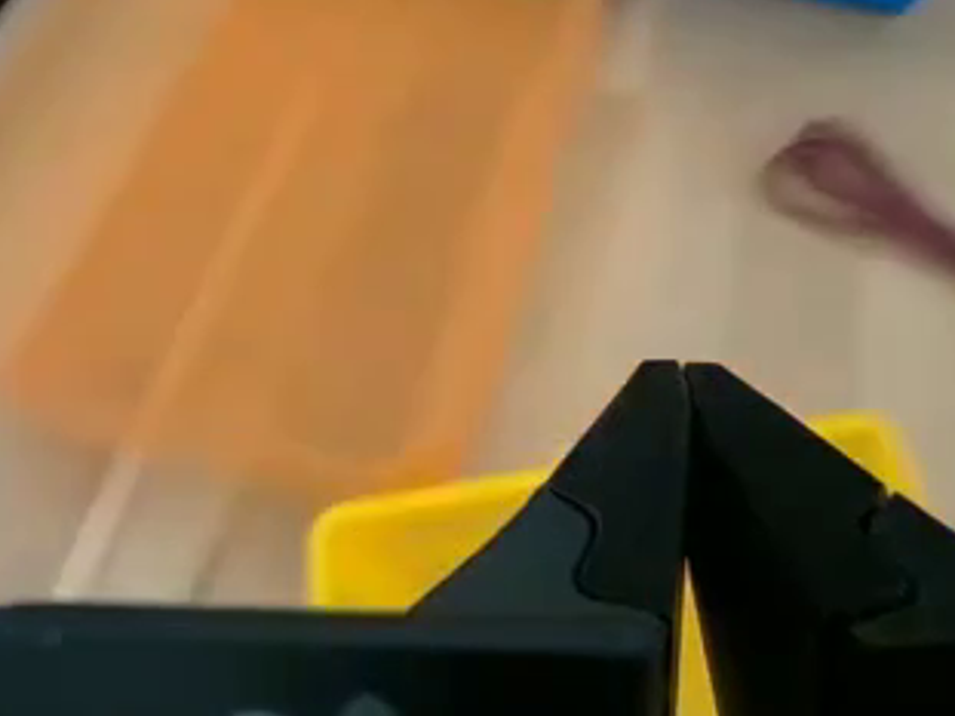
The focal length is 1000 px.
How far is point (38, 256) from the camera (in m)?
0.356
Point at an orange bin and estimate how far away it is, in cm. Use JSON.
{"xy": [201, 259], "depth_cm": 36.3}
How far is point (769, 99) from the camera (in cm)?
39.5
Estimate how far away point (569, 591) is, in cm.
5.9
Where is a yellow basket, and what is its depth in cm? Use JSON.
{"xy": [391, 542], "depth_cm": 26.2}
